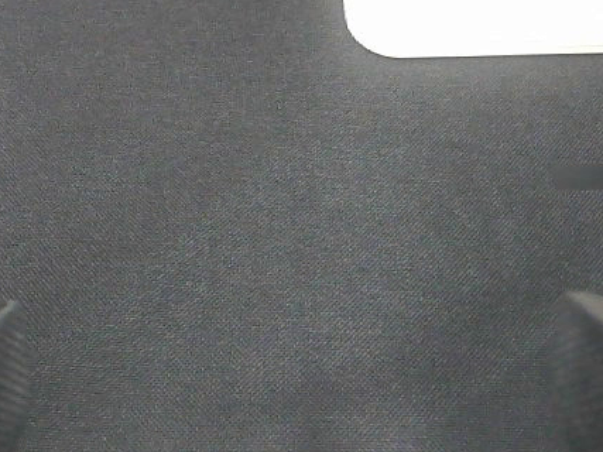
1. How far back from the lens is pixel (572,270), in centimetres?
Around 33 cm
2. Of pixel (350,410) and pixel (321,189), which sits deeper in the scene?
Pixel (321,189)
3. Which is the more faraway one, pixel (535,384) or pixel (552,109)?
Pixel (552,109)
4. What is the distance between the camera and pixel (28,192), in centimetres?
Around 35 cm
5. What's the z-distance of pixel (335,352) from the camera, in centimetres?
Around 31 cm
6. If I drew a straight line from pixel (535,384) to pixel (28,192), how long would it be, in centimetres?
Around 25 cm
